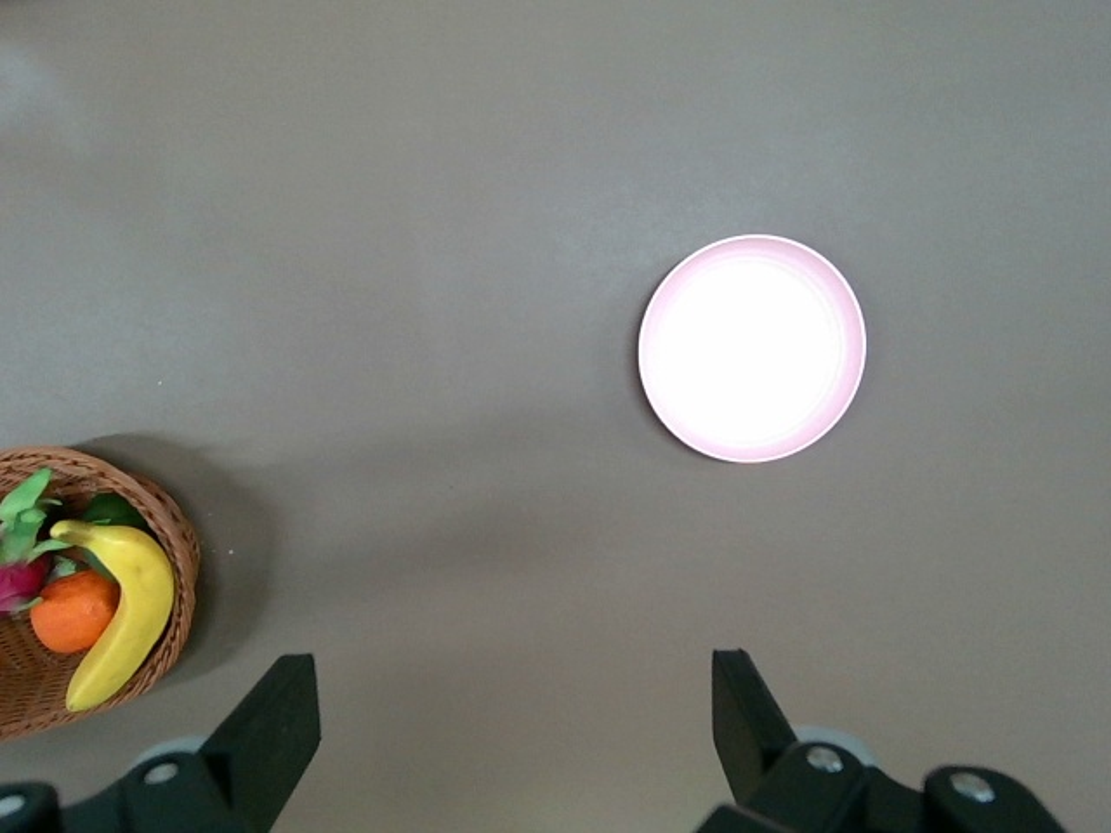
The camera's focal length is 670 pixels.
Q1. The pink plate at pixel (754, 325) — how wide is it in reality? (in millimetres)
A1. 195 millimetres

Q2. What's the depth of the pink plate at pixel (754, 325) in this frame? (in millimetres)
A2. 590 millimetres

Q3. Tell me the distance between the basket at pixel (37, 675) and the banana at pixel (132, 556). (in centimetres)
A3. 22 centimetres

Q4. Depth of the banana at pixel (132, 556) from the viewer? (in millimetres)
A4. 524 millimetres

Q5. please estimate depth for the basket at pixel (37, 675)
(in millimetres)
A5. 622 millimetres

